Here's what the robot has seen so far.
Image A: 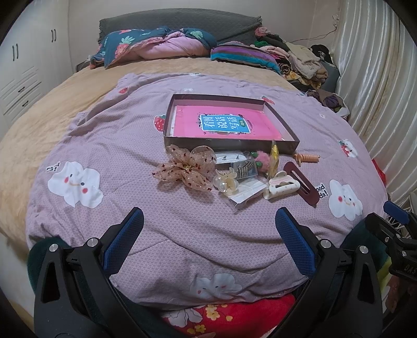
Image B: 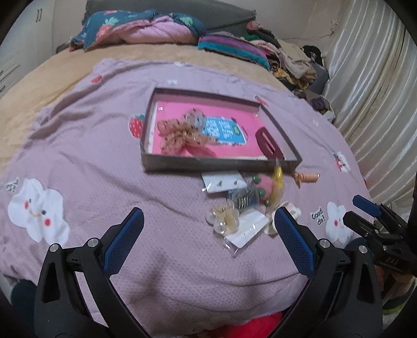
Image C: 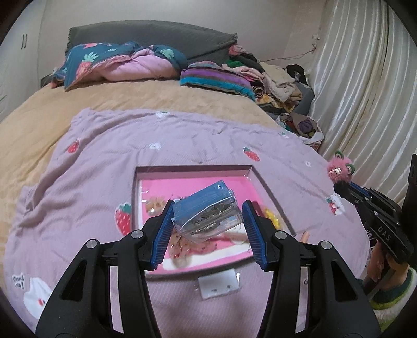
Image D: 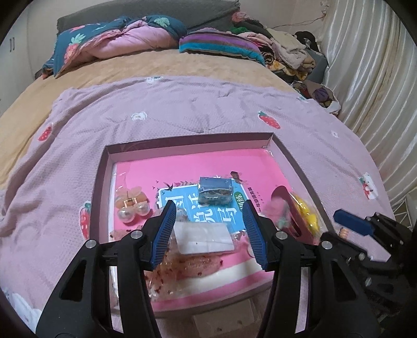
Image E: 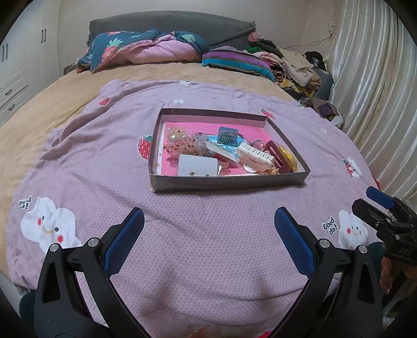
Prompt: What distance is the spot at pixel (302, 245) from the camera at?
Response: approx. 6.6cm

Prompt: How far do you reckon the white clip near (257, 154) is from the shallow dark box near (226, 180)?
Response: approx. 8.7cm

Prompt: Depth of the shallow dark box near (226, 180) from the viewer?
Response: approx. 24.4cm

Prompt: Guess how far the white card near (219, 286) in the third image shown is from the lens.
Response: approx. 20.4cm

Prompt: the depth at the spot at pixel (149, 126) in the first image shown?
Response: approx. 37.1cm

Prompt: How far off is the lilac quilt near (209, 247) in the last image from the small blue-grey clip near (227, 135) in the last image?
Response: approx. 23.3cm

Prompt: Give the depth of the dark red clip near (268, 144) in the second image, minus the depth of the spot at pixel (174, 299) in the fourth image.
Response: 19.8cm

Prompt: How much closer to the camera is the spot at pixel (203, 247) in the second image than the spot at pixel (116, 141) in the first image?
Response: 14.2cm

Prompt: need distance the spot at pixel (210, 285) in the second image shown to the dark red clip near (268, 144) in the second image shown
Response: approx. 28.5cm

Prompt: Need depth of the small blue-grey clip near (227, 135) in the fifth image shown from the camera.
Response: approx. 34.2cm

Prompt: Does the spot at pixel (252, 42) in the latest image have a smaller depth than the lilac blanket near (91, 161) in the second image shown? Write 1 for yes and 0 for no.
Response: 0

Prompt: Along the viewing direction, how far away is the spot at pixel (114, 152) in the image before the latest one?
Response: approx. 22.1cm

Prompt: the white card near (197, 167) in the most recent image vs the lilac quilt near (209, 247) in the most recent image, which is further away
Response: the white card

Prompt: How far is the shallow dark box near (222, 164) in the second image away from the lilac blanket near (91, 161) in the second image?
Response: approx. 21.3cm

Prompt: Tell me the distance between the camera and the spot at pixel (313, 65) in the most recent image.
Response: approx. 143.1cm

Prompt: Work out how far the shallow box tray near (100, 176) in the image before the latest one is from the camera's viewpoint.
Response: approx. 18.2cm

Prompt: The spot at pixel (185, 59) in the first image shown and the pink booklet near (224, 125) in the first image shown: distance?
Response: approx. 101.7cm

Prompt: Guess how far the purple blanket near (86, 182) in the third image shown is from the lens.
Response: approx. 27.7cm

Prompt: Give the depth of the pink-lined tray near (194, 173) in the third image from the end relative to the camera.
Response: approx. 38.4cm

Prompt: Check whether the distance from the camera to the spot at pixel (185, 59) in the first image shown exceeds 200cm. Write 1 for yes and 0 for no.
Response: 0

